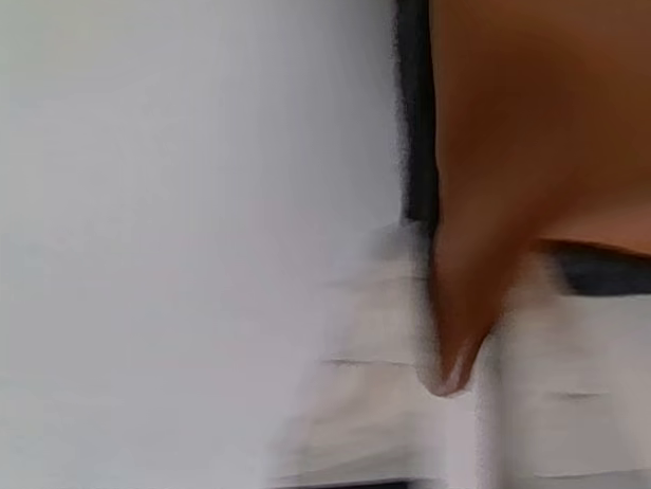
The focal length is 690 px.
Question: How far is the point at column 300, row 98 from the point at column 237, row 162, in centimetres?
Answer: About 2.2 centimetres.

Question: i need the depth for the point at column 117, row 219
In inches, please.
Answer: About 7.1 inches.

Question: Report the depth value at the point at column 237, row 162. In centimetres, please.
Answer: About 17.5 centimetres.

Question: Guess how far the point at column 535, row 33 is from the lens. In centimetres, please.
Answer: About 12.0 centimetres.

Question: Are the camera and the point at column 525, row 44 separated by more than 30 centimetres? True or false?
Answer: False.

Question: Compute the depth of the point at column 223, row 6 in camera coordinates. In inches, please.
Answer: About 6.7 inches.

